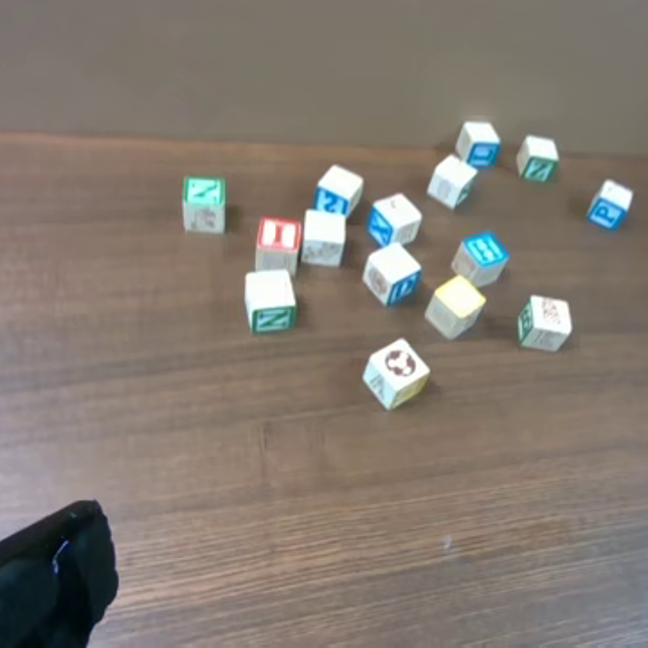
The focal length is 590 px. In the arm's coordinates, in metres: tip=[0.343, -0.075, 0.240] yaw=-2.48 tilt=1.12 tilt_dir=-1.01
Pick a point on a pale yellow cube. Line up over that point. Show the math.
Pale yellow cube: at (452, 305)
Going straight down, the gripper lands: below the image
Offset right in the image ~ 0.091 m
Offset up in the image ~ 0.240 m
Image right, in the arm's axes = (cos(yaw), sin(yaw)) = (cos(-2.48), sin(-2.48)) = (-0.789, -0.614)
Image up, in the arm's axes = (-sin(yaw), cos(yaw)) = (0.614, -0.789)
Move = offset right * image right + offset up * image up = 0.091 * (-0.789, -0.614) + 0.240 * (0.614, -0.789) = (0.076, -0.245) m
Target = tip + move = (0.343, -0.075) + (0.076, -0.245) = (0.419, -0.320) m
Length of the move = sqrt(0.076**2 + (-0.245)**2) = 0.257 m
Lined up before the move (within 0.02 m)? 0.257 >= 0.02, so no
